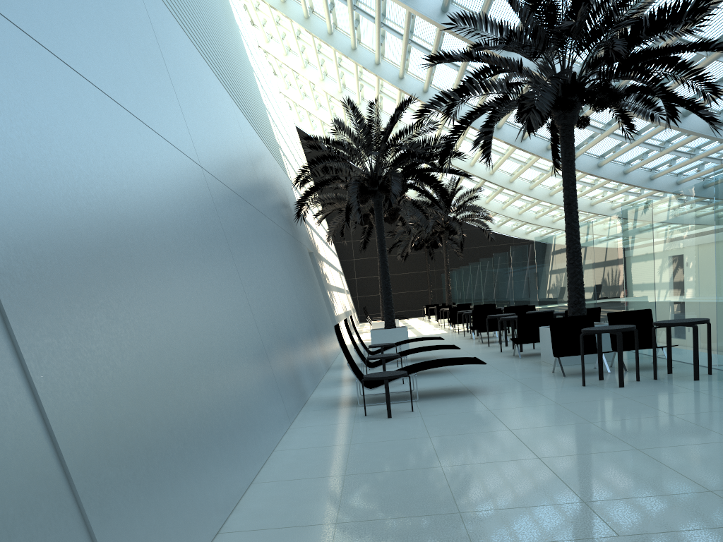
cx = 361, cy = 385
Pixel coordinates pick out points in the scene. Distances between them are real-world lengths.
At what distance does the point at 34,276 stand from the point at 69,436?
0.79 metres

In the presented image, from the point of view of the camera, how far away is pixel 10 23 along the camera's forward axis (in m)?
3.48

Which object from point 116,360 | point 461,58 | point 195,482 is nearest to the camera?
point 116,360

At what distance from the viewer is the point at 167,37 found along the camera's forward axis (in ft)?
25.6

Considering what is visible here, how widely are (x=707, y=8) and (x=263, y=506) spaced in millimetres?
9227

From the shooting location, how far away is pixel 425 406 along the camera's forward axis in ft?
26.4

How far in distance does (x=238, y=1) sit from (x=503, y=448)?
2453 centimetres

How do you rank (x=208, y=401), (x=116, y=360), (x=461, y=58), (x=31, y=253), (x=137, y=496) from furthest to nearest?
(x=461, y=58) → (x=208, y=401) → (x=116, y=360) → (x=137, y=496) → (x=31, y=253)

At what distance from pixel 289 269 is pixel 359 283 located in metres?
28.8

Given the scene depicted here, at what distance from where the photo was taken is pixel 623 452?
16.7 ft

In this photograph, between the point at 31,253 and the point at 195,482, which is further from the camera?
the point at 195,482

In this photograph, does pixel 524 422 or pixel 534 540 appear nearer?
pixel 534 540

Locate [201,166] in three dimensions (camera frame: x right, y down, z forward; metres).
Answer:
(-1.91, -2.61, 7.34)

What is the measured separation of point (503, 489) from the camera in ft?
14.7

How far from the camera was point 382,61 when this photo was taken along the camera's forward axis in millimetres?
21465

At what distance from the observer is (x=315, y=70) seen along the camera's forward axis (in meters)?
27.3

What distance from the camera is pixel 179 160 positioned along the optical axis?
6.37 meters

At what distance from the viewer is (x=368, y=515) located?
13.8ft

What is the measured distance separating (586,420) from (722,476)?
2098 millimetres

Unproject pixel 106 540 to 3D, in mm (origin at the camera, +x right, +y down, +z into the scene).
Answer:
(-1151, 701, 2776)

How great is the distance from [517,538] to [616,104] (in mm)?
9481

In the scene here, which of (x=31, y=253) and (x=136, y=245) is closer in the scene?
(x=31, y=253)

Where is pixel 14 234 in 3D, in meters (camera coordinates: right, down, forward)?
(-1.60, -0.69, 2.83)
